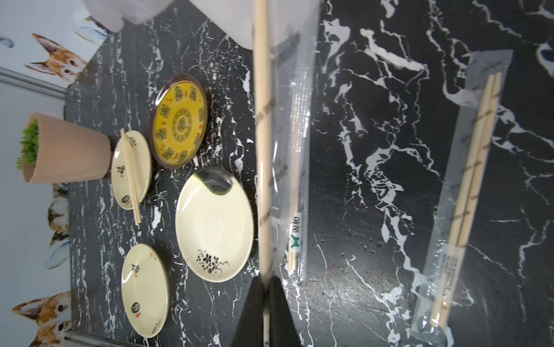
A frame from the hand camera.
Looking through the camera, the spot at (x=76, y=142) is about 40.5 centimetres away.
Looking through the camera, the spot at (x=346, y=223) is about 20.0 centimetres away.
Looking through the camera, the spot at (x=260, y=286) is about 8.3 centimetres away.
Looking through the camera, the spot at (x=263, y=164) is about 6.7 centimetres away.
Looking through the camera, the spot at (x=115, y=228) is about 44.5 centimetres away.
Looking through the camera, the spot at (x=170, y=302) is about 33.7 centimetres away.
